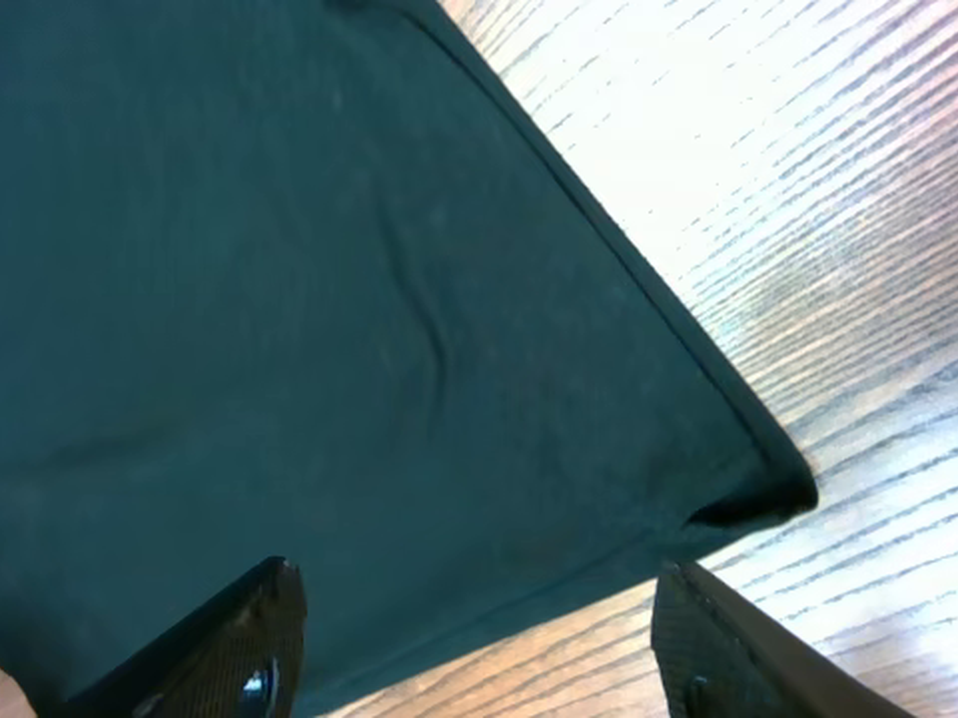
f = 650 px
Is the target, the black fabric at (264, 320), left or right of where the fingers are?
Answer:
left
